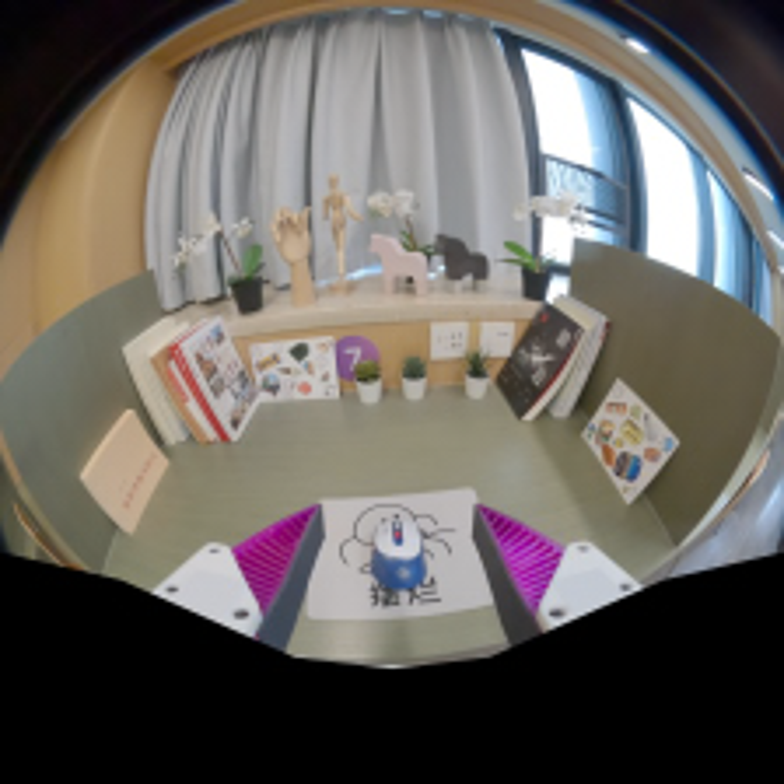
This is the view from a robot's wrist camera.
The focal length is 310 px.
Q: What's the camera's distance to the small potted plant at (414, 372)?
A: Roughly 0.698 metres
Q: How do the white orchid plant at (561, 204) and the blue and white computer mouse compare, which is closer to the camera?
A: The blue and white computer mouse
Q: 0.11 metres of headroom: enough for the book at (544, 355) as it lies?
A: No
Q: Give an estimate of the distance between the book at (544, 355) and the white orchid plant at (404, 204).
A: Roughly 0.507 metres
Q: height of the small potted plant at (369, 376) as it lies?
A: Roughly 0.088 metres
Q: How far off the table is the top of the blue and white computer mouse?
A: Roughly 0.045 metres
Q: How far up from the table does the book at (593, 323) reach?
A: Roughly 0.237 metres
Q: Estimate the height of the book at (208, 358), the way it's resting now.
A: Roughly 0.226 metres
